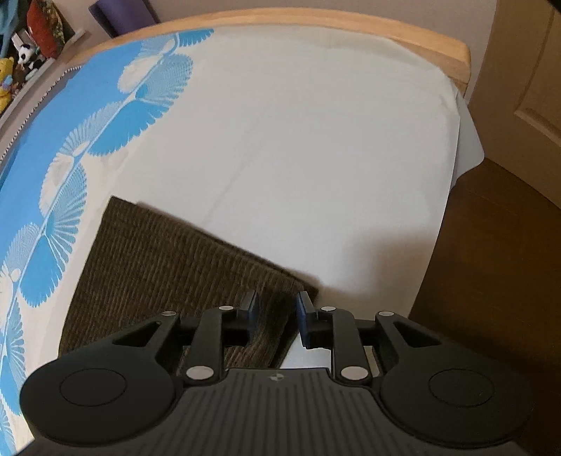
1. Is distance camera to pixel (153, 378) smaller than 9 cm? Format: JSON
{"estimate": true}
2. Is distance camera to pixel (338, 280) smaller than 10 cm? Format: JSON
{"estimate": false}
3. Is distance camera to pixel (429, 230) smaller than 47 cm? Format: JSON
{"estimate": true}
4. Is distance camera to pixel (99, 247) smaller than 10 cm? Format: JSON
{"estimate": false}
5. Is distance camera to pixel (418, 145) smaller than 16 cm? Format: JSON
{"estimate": false}
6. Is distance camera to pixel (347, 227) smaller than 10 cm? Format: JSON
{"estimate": false}
